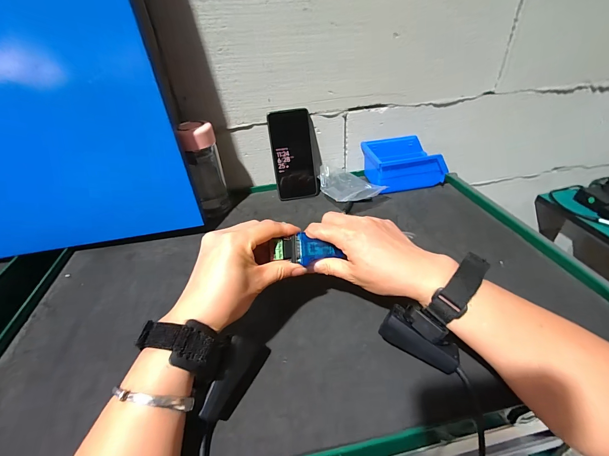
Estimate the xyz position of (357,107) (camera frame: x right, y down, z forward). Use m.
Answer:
(0.101, -0.228, 0.552)

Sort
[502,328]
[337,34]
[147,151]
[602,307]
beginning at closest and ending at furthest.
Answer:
[502,328], [602,307], [337,34], [147,151]

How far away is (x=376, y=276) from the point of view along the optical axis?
0.930 ft

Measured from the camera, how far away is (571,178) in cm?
75.4

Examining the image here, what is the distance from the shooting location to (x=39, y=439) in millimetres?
257

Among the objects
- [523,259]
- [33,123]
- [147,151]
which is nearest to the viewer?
[523,259]

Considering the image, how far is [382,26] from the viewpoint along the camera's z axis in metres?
0.487

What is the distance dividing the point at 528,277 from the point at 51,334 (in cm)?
59.2

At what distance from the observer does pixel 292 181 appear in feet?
2.549

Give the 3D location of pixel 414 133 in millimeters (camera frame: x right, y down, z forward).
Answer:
(228, -197, 606)

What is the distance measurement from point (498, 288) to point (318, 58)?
444 mm

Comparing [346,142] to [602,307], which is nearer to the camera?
[602,307]

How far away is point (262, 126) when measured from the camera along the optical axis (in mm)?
543

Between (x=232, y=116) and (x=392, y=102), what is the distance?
30.3 centimetres

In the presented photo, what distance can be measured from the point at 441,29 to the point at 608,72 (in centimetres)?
44.9

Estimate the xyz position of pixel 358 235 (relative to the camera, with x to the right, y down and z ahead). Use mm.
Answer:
(54, 7, 295)

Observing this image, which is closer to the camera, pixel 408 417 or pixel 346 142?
pixel 408 417

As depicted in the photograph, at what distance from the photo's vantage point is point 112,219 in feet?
2.721

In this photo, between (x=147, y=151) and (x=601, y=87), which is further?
(x=147, y=151)

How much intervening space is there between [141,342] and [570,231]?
930 mm

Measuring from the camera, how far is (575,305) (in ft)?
1.097

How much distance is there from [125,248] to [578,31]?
99.1 cm

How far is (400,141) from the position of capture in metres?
0.595
